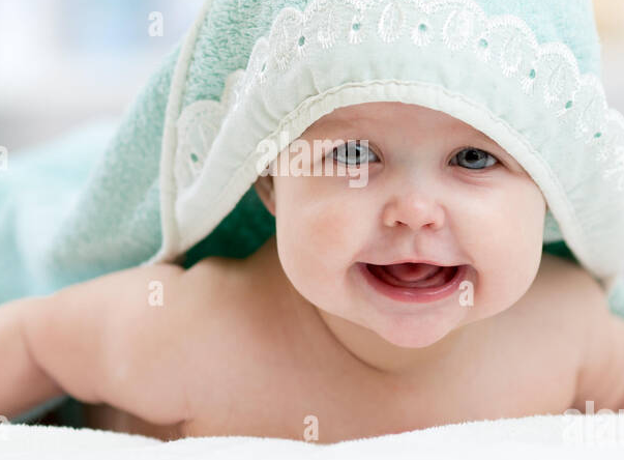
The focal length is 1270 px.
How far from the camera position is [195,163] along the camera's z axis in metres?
0.81

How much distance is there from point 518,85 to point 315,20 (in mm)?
121

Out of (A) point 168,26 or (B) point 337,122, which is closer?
(B) point 337,122

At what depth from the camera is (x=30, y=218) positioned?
1.05m

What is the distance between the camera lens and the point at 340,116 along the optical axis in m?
0.73

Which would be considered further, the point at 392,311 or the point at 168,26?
the point at 168,26

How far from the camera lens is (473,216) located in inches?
28.7

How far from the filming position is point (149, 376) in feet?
2.75

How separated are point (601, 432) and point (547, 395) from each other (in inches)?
5.0

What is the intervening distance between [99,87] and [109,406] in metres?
1.35

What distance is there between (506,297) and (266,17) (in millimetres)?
221

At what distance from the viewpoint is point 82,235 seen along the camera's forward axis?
93 cm

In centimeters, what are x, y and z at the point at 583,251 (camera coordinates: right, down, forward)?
(19, 1, 88)

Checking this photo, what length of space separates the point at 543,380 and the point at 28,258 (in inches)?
16.6

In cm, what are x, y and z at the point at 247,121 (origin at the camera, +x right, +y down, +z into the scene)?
(-4, -6, 75)

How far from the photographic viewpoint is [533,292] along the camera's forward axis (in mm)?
905

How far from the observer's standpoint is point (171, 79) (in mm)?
840

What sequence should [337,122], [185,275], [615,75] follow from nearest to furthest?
[337,122] < [185,275] < [615,75]

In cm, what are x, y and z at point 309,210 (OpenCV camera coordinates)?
(0, -1, 74)

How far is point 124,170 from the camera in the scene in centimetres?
89

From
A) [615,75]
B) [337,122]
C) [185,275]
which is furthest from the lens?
[615,75]

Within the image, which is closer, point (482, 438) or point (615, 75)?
point (482, 438)

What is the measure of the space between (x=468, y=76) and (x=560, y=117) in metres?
0.07
